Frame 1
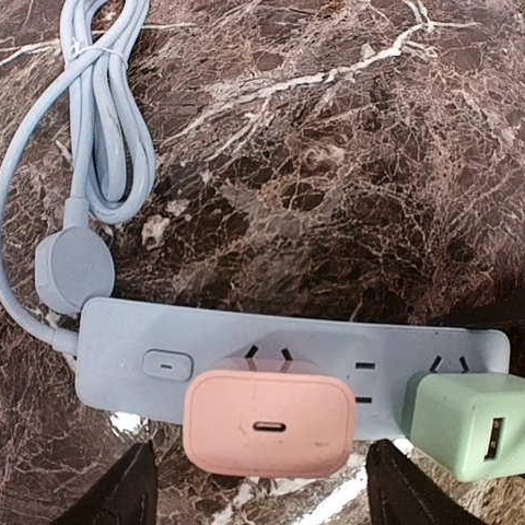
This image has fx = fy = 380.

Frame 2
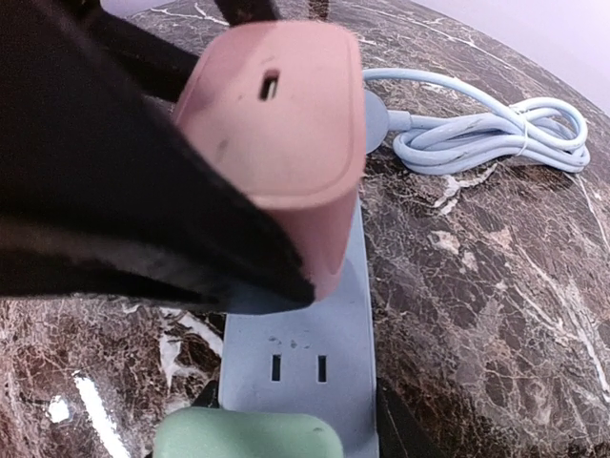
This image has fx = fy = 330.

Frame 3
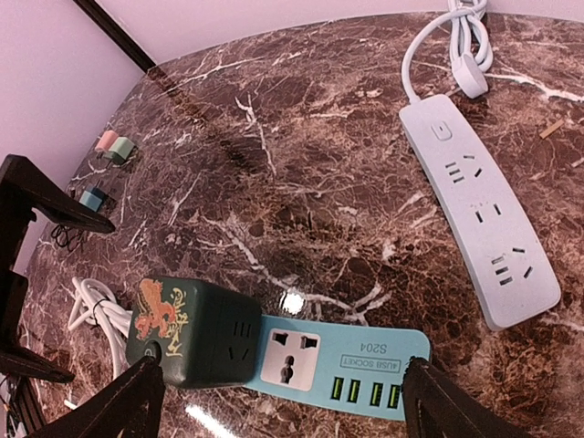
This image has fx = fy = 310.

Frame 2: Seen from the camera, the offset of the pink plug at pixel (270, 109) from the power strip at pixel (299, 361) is 4 millimeters to the left, 53 millimeters up and 43 millimeters back.
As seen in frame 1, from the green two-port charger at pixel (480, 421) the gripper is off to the left.
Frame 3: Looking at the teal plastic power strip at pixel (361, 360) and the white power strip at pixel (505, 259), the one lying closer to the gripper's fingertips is the teal plastic power strip.
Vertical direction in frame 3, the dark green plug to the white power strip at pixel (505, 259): up.
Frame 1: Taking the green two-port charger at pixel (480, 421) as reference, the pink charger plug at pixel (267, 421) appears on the left side in the photo.
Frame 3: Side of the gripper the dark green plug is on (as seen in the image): left
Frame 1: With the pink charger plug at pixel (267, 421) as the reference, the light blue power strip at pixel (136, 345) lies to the left in the picture.
